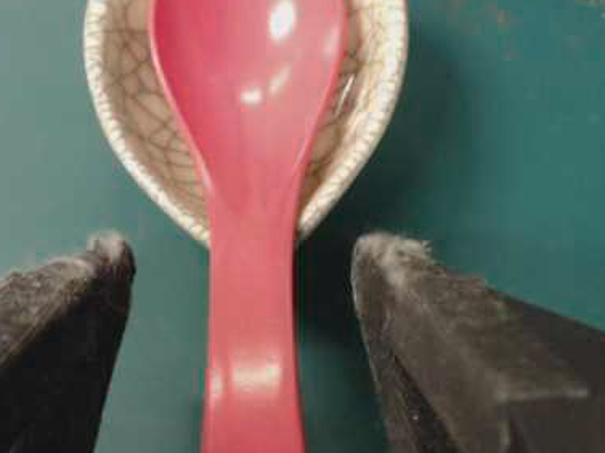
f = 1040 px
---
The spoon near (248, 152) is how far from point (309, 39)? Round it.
3 centimetres
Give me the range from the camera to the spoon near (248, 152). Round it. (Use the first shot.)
20 centimetres
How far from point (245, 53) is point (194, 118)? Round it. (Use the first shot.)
2 centimetres
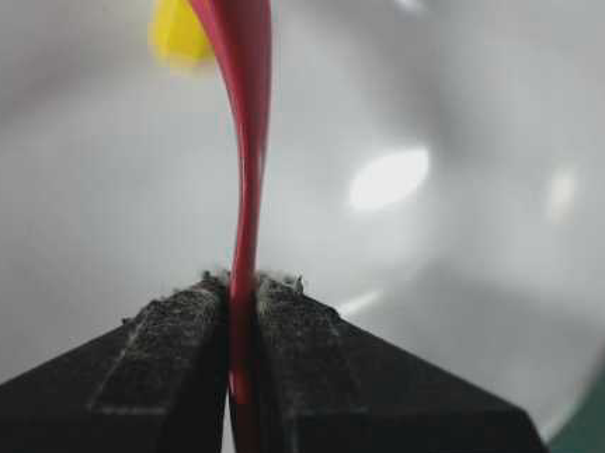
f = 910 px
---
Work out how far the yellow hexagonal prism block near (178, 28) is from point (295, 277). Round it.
6 centimetres
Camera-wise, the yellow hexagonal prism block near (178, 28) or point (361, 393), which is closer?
Point (361, 393)
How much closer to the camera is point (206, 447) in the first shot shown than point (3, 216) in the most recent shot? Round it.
5 centimetres
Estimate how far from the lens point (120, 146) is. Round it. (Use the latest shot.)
21 centimetres
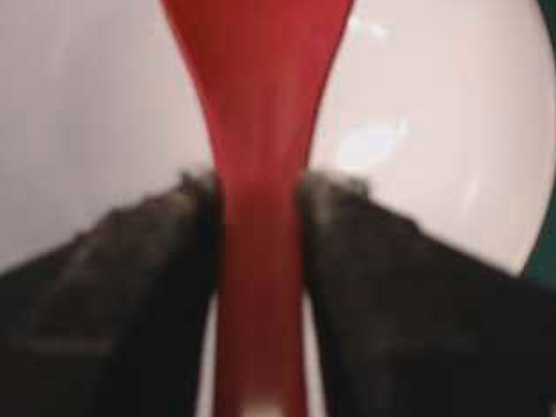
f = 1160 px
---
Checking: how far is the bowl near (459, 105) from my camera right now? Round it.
31 centimetres
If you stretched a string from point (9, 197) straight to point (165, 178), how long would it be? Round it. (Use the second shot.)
4 centimetres
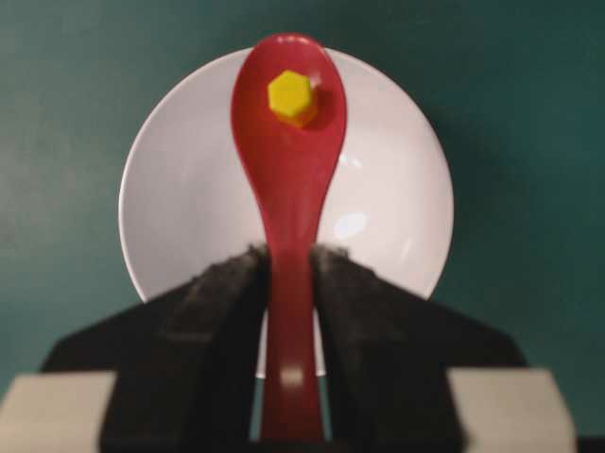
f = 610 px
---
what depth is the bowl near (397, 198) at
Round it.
31 centimetres
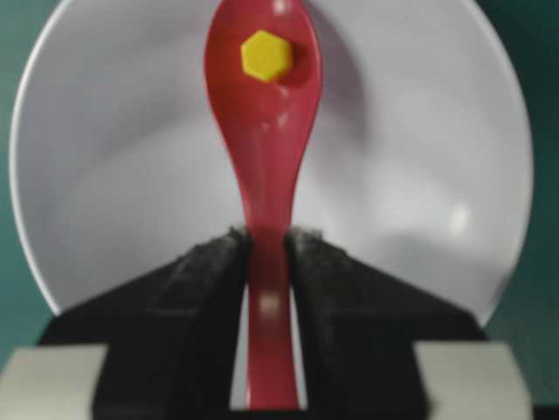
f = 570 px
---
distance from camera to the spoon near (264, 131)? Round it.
17 centimetres
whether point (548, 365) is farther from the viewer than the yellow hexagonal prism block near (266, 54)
Yep
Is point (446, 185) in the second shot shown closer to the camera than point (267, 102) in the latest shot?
Nope
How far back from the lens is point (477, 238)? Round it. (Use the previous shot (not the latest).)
33 centimetres
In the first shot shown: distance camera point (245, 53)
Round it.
22 centimetres
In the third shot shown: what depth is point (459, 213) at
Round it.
30 centimetres
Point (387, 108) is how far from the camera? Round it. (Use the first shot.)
20 centimetres
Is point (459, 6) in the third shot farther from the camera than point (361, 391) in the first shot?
Yep
